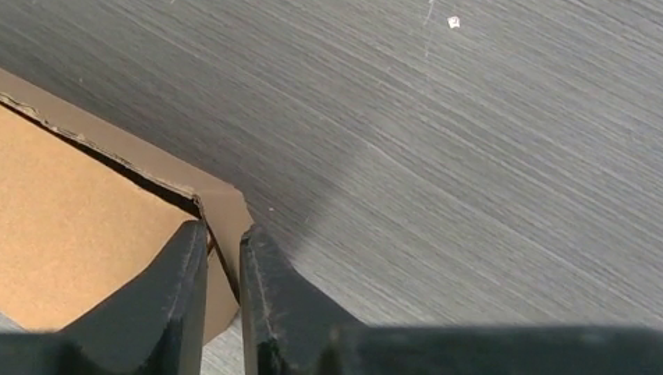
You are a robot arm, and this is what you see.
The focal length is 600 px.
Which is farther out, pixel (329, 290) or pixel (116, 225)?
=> pixel (329, 290)
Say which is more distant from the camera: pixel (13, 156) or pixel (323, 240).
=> pixel (323, 240)
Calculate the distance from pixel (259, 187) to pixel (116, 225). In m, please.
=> 0.193 m
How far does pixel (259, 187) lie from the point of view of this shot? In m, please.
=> 0.373 m
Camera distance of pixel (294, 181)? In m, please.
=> 0.374 m
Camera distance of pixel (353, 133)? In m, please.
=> 0.378 m
